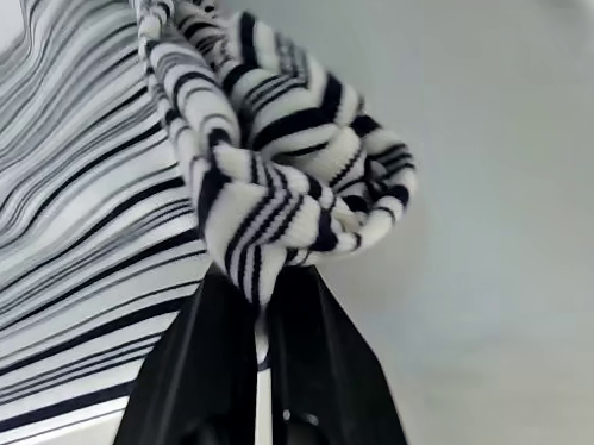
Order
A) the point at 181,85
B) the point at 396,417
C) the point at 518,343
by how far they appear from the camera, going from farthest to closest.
the point at 518,343, the point at 181,85, the point at 396,417

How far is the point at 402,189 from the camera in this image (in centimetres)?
8.8

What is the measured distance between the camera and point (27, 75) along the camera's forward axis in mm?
173

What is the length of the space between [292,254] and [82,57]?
15.0 cm

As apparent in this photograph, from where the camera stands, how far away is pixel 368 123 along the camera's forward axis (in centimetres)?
9.2

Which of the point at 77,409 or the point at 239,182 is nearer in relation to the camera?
the point at 239,182

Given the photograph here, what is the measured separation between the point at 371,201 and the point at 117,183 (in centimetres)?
10.4

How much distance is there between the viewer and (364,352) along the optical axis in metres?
0.06

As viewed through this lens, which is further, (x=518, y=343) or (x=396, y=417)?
(x=518, y=343)

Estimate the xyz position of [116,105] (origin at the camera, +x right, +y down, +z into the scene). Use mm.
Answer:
(-74, -48, 146)

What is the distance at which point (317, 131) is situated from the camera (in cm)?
8.1

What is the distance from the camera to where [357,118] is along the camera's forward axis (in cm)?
9.1

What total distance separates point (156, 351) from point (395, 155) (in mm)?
71

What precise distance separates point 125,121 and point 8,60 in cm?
9.9

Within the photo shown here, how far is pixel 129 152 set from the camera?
0.452 feet

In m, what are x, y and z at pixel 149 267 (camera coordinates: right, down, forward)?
(-0.053, 0.016, 0.125)

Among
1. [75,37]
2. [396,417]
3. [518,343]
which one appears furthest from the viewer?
[75,37]

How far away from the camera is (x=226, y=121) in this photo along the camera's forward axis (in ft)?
0.24

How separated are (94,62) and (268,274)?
14.4 centimetres

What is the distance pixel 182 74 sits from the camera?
81 mm

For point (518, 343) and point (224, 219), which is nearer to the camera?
point (224, 219)

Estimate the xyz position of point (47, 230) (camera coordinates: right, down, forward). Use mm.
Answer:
(-109, 3, 151)
